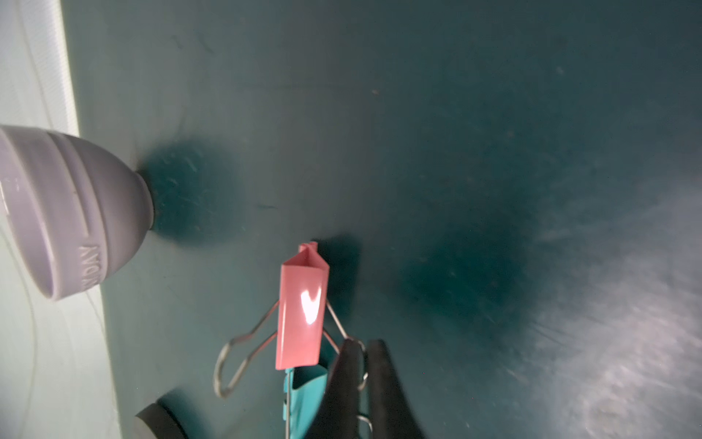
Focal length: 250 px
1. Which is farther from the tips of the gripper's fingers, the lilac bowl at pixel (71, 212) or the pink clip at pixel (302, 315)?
lilac bowl
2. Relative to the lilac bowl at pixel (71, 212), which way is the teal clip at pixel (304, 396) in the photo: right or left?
right
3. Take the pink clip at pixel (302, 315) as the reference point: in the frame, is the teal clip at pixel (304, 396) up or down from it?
down
